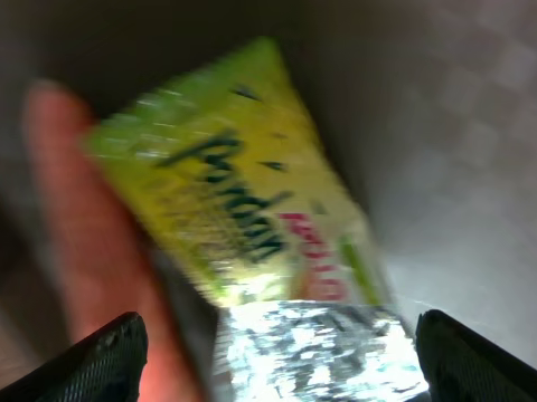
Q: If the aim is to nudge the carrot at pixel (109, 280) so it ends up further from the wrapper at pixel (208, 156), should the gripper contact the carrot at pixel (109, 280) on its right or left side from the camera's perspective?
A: right
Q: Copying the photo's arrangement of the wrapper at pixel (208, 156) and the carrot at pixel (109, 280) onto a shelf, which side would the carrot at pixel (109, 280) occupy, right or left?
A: left
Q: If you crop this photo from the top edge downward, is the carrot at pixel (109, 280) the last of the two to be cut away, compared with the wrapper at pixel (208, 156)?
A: yes
